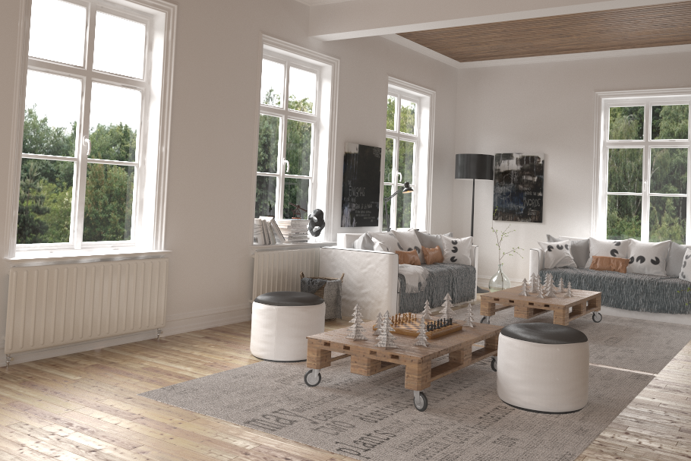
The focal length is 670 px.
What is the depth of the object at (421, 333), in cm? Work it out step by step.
Edges: (423, 315), (421, 346)
Physical size ≈ 17.7 cm
Apparent size = √((423 - 421)² + (346 - 315)²) = 31 px
Depth = focal length × physical size / apparent size = 670 × 17.7 / 31 = 382.5 cm
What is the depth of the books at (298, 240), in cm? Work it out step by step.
Edges: (286, 240), (308, 239)
Physical size ≈ 22.3 cm
Apparent size = √((308 - 286)² + (240 - 239)²) = 22 px
Depth = focal length × physical size / apparent size = 670 × 22.3 / 22 = 679.1 cm
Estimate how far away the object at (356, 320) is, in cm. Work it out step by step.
Edges: (356, 303), (363, 340)
Physical size ≈ 22.1 cm
Apparent size = √((363 - 356)² + (340 - 303)²) = 38 px
Depth = focal length × physical size / apparent size = 670 × 22.1 / 38 = 389.7 cm
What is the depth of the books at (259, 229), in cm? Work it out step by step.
Edges: (255, 218), (259, 245)
Physical size ≈ 25.1 cm
Apparent size = √((259 - 255)² + (245 - 218)²) = 27 px
Depth = focal length × physical size / apparent size = 670 × 25.1 / 27 = 622.9 cm
